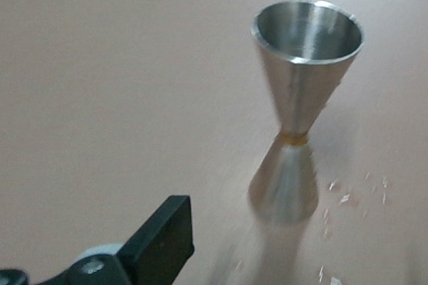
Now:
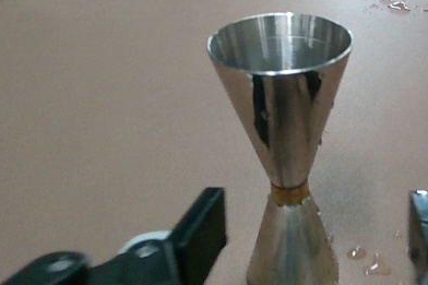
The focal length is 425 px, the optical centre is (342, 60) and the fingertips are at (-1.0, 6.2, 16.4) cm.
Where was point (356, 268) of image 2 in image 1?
[332, 197]
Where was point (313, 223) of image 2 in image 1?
[307, 163]
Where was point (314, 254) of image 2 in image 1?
[304, 185]
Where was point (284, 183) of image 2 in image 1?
[291, 132]
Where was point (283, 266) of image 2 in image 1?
[278, 190]
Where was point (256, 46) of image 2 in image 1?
[287, 25]
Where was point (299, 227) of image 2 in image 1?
[296, 165]
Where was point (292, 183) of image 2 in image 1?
[297, 133]
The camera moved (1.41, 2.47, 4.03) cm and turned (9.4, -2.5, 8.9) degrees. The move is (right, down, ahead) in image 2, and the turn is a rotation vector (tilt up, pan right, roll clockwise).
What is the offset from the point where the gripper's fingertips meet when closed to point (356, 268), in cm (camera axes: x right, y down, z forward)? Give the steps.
Match in image 1: (332, 197)
Lens distortion: small
With the camera's turn undone = (332, 197) rotated by (-9.4, 2.5, -8.9) degrees = (379, 277)
Shift in x = 379 − 356 = 23 px
Pixels from centre = 379 − 342 = 37 px
Depth = (focal length × move right − pixels from centre × move ahead) ÷ shift = (425 × 1.41 − 37 × 4.03) ÷ 23 = (599.25 − 149.11) ÷ 23 = 450.14 ÷ 23 = 19.6 cm
Right of the camera = (x − centre x) × depth ÷ focal length = (356 − 342) × 19.6 ÷ 425 = 0.6 cm
Down from the camera = (y − centre y) × depth ÷ focal length = (268 − 60) × 19.6 ÷ 425 = 9.6 cm
From the fingertips = (right, down, depth) − fingertips = (0.6, 9.6, 19.6) − (-1.0, 6.2, 16.4) = (1.6, 3.4, 3.2) cm
Would closing now pinch that exact spot? no
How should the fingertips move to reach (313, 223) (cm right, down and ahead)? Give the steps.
Match in image 1: (307, 163)
Lens distortion: small
With the camera's turn undone = (307, 163) rotated by (-9.4, 2.5, -8.9) degrees = (347, 243)
Shift in x = 347 − 313 = 34 px
Pixels from centre = 347 − 342 = 5 px
Depth = (focal length × move right − pixels from centre × move ahead) ÷ shift = (425 × 1.41 − 5 × 4.03) ÷ 34 = (599.25 − 20.15) ÷ 34 = 579.1 ÷ 34 = 17.0 cm
Right of the camera = (x − centre x) × depth ÷ focal length = (313 − 342) × 17.0 ÷ 425 = -1.2 cm
Down from the camera = (y − centre y) × depth ÷ focal length = (223 − 60) × 17.0 ÷ 425 = 6.5 cm
From the fingertips = (right, down, depth) − fingertips = (-1.2, 6.5, 17.0) − (-1.0, 6.2, 16.4) = (-0.2, 0.3, 0.6) cm
Would closing now pinch that exact spot? maybe
